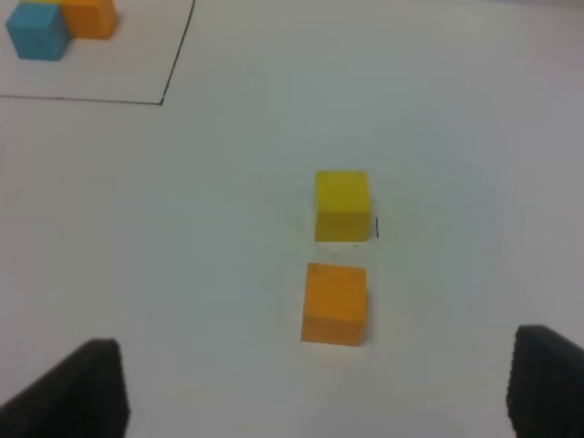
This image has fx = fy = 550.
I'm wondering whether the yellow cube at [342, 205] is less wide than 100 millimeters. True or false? true
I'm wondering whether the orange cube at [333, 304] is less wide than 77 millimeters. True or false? true
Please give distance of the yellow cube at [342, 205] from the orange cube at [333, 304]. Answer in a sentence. That's roughly 82 millimeters.
